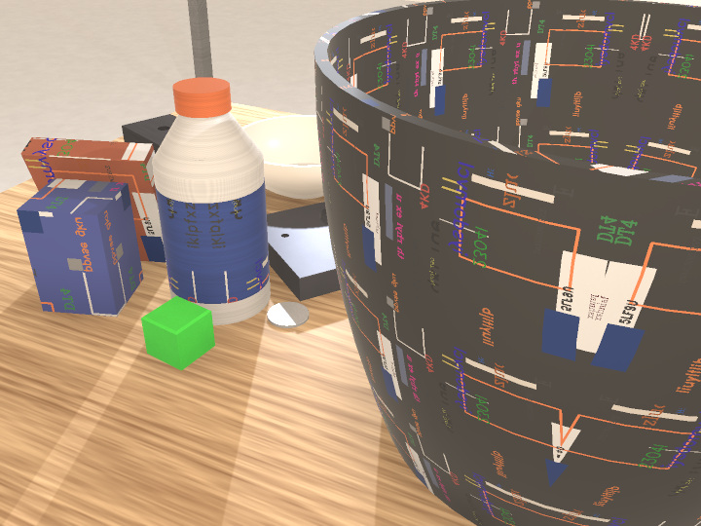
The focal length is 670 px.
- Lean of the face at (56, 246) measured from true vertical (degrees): 0 deg
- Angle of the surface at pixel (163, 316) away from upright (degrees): 90 deg
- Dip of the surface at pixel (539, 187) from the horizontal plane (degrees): 89 deg
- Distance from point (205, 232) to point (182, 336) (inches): 2.3 inches
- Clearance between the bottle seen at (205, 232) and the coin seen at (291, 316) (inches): 0.2 inches
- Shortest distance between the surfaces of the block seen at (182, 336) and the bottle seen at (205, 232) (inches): 0.4 inches
